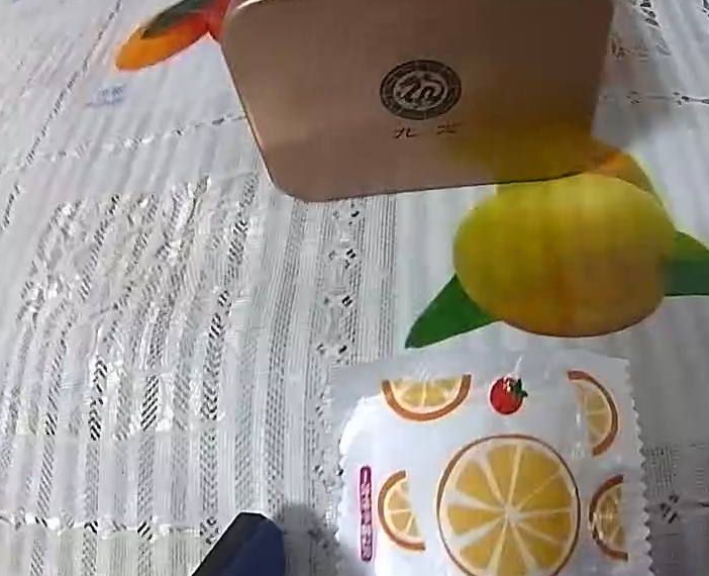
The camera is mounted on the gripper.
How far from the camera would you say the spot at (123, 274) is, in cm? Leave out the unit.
16.4
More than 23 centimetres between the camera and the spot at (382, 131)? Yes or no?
no
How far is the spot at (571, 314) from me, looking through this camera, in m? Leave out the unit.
0.132
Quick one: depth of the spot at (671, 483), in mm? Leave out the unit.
107
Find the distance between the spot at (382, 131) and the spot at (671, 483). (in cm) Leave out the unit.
10.1
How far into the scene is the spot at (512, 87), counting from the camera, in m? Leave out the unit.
0.130
